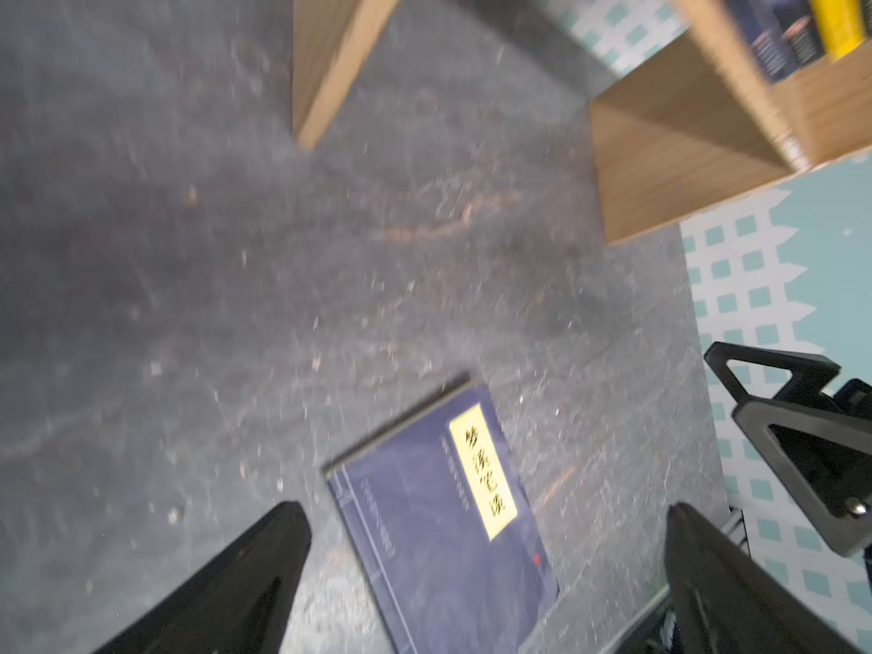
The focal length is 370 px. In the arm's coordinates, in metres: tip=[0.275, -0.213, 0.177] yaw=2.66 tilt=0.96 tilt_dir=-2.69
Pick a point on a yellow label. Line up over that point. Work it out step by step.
Yellow label: pixel (470, 430)
Spot straight below the gripper: (297, 466)
Offset right in the image ~ 0.119 m
Offset up in the image ~ 0.016 m
Image right, in the arm's axes = (cos(yaw), sin(yaw)) = (cos(2.66), sin(2.66)) = (-0.886, 0.463)
Image up, in the arm's axes = (-sin(yaw), cos(yaw)) = (-0.463, -0.886)
Move = offset right * image right + offset up * image up = 0.119 * (-0.886, 0.463) + 0.016 * (-0.463, -0.886) = (-0.113, 0.041) m
New position = tip + move = (0.275, -0.213) + (-0.113, 0.041) = (0.162, -0.172) m
Length of the move = sqrt((-0.113)**2 + 0.041**2) = 0.120 m
Lined up before moving (within 0.02 m)? 0.120 >= 0.02, so no
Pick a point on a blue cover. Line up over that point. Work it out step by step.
Blue cover: pixel (466, 591)
Spot straight below the gripper: (297, 466)
Offset right in the image ~ 0.120 m
Offset up in the image ~ -0.089 m
Image right, in the arm's axes = (cos(yaw), sin(yaw)) = (cos(2.66), sin(2.66)) = (-0.886, 0.463)
Image up, in the arm's axes = (-sin(yaw), cos(yaw)) = (-0.463, -0.886)
Move = offset right * image right + offset up * image up = 0.120 * (-0.886, 0.463) + (-0.089) * (-0.463, -0.886) = (-0.065, 0.134) m
New position = tip + move = (0.275, -0.213) + (-0.065, 0.134) = (0.210, -0.079) m
Length of the move = sqrt((-0.065)**2 + 0.134**2) = 0.149 m
Lined up before moving (within 0.02 m)? 0.149 >= 0.02, so no
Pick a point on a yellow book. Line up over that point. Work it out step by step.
Yellow book: pixel (840, 23)
Spot straight below the gripper: (297, 466)
Offset right in the image ~ 0.165 m
Offset up in the image ~ 0.204 m
Image right, in the arm's axes = (cos(yaw), sin(yaw)) = (cos(2.66), sin(2.66)) = (-0.886, 0.463)
Image up, in the arm's axes = (-sin(yaw), cos(yaw)) = (-0.463, -0.886)
Move = offset right * image right + offset up * image up = 0.165 * (-0.886, 0.463) + 0.204 * (-0.463, -0.886) = (-0.241, -0.104) m
New position = tip + move = (0.275, -0.213) + (-0.241, -0.104) = (0.034, -0.317) m
Length of the move = sqrt((-0.241)**2 + (-0.104)**2) = 0.262 m
Lined up before moving (within 0.02 m)? 0.262 >= 0.02, so no
